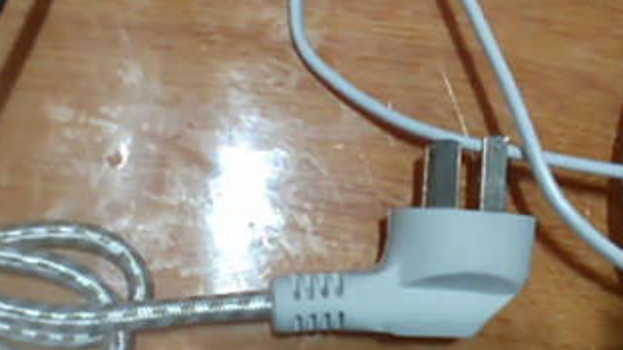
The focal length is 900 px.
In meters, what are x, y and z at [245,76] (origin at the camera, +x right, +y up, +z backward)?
(-0.019, 0.028, -0.254)

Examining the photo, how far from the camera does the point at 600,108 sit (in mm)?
261

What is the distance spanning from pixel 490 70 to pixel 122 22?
105 millimetres

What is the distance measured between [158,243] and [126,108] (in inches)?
1.54

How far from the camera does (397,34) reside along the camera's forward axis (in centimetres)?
26.0

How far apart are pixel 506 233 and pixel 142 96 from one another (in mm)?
105

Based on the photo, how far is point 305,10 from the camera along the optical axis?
0.26 meters

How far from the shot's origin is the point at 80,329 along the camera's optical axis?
0.22 meters

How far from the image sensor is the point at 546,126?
259 millimetres

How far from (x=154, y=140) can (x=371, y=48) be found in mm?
67

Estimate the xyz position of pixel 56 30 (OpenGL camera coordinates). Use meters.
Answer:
(-0.072, 0.041, -0.251)

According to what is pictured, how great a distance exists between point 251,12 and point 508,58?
73 mm

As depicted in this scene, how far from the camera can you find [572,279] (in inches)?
10.03

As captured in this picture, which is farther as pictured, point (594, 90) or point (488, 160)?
point (594, 90)

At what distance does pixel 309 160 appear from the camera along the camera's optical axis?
25.3cm

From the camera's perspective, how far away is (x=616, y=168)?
23.8cm

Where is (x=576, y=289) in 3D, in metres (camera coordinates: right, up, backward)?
(0.073, -0.032, -0.255)

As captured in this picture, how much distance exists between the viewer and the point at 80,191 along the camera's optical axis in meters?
0.25

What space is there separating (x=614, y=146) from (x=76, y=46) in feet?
0.50

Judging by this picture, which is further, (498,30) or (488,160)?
(498,30)
